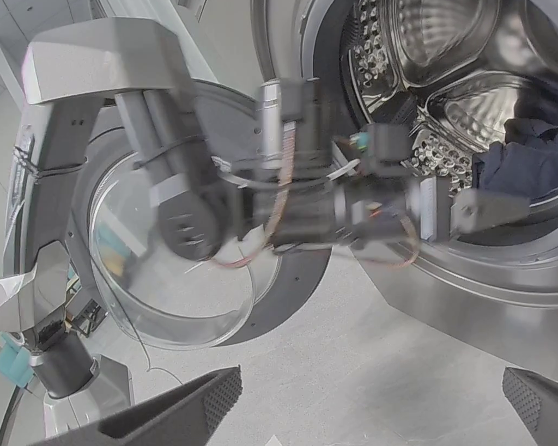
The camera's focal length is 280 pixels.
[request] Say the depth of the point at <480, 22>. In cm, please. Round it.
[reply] 30cm
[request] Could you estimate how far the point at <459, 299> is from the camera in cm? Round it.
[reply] 35cm
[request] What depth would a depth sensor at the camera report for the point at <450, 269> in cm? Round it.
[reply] 32cm
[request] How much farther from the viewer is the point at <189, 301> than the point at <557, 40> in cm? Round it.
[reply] 29cm
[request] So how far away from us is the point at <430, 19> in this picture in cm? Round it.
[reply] 37cm
